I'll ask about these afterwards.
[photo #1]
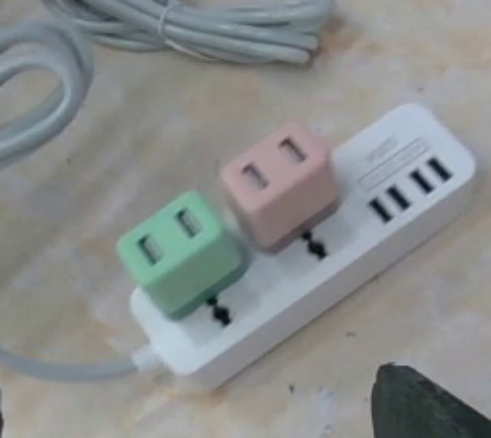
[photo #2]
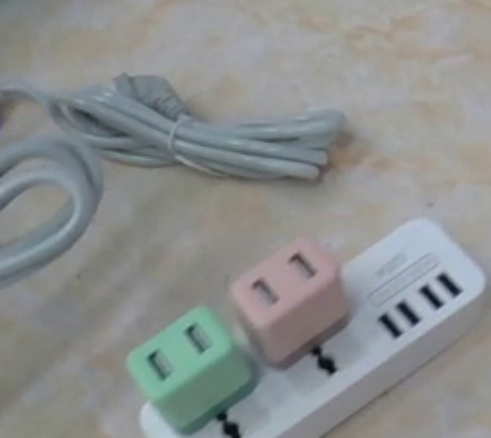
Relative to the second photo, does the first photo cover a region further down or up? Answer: down
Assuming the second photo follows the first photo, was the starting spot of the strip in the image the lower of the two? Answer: no
